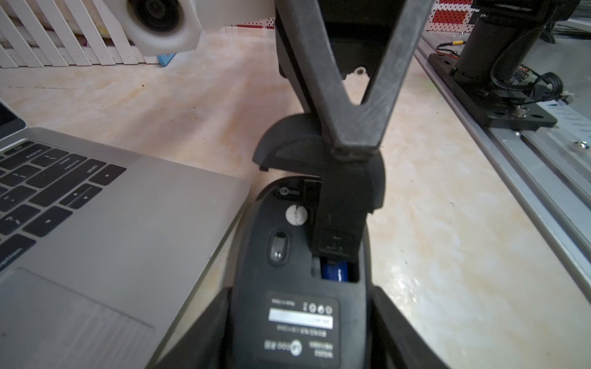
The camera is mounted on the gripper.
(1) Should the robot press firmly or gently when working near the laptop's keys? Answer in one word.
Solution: Gently
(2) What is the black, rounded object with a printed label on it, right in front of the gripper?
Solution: It is a computer mouse turned upside down.
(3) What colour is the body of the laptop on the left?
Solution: The laptop's body is silver-grey.
(4) What is the distance between the camera and the surface at 484,327? Tell me briefly.
Solution: 3.7 inches.
(5) Estimate the camera's range to the blue battery at 334,272. Tell me briefly.
Solution: Estimated at 3.2 inches.
